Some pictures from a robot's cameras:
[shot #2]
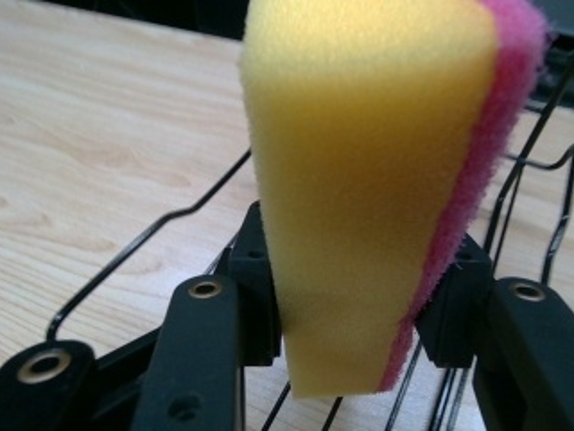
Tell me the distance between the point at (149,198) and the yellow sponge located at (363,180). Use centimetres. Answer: About 22.0 centimetres
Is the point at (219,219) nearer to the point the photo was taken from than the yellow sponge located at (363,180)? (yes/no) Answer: No
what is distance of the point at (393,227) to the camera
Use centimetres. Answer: About 5.0 centimetres
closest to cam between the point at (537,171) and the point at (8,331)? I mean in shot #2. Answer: The point at (8,331)
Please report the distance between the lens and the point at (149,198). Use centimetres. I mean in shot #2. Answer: About 24.4 centimetres
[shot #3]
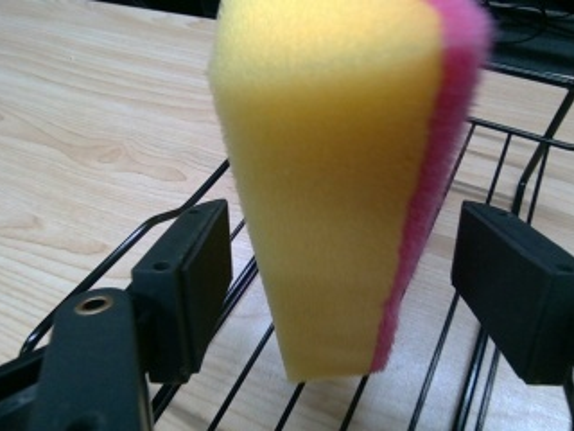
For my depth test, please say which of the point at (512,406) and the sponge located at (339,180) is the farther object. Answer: The point at (512,406)
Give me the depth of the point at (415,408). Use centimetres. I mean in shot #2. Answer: About 15.7 centimetres
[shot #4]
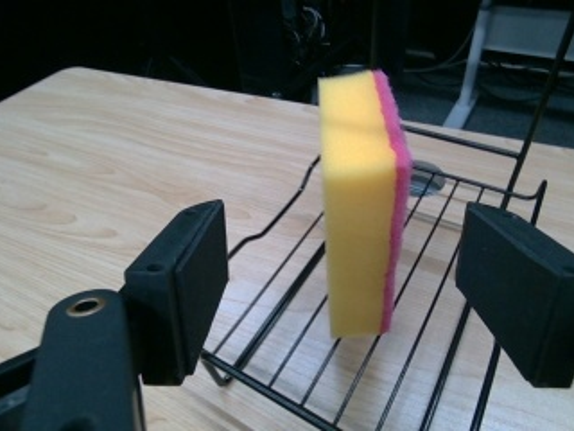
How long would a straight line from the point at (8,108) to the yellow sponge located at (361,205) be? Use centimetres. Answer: About 56.6 centimetres
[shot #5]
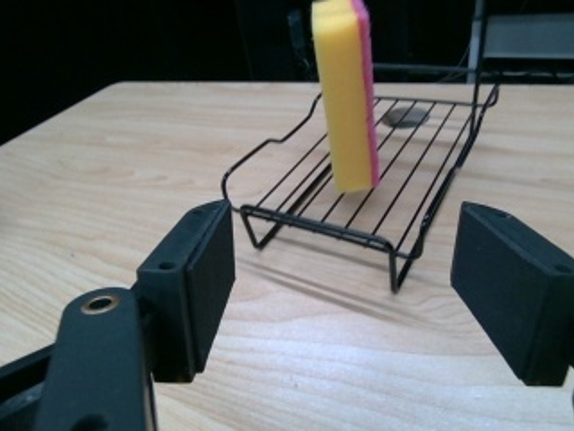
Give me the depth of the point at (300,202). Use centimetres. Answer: About 32.7 centimetres
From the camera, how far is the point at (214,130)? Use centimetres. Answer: About 47.6 centimetres
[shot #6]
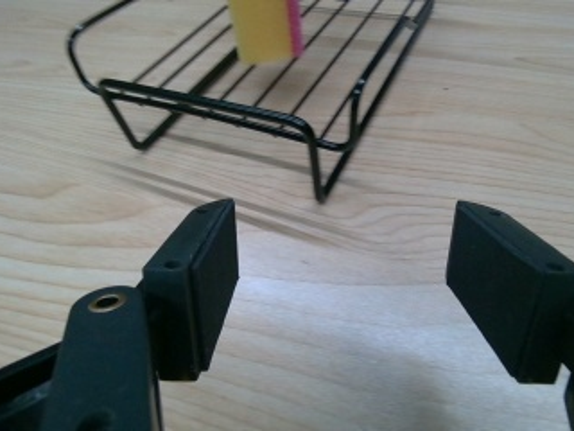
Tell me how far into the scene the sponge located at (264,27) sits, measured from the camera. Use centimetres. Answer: About 17.1 centimetres
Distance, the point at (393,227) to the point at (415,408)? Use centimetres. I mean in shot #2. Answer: About 13.8 centimetres
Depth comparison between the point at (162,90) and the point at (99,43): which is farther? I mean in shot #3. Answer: The point at (99,43)
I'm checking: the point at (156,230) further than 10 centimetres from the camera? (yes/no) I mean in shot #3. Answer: Yes
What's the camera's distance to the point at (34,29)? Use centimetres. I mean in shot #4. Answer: About 107.3 centimetres
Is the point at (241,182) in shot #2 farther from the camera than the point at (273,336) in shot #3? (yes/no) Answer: Yes
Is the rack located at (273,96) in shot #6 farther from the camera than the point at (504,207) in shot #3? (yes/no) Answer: Yes
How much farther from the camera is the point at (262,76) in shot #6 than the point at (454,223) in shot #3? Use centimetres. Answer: 5.2 centimetres
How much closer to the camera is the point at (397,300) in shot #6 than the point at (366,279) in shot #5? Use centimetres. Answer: 10.9 centimetres
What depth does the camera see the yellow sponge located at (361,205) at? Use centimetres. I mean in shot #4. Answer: About 13.3 centimetres
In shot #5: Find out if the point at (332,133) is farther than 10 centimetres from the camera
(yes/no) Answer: Yes
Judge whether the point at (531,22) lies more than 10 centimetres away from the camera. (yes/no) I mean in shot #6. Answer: Yes
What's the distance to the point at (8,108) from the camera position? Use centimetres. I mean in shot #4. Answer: About 52.4 centimetres
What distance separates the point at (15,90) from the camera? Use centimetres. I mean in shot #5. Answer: About 106.2 centimetres
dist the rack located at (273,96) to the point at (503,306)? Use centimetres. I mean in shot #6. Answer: About 18.7 centimetres
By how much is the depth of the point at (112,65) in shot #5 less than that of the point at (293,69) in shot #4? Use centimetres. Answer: 23.0 centimetres
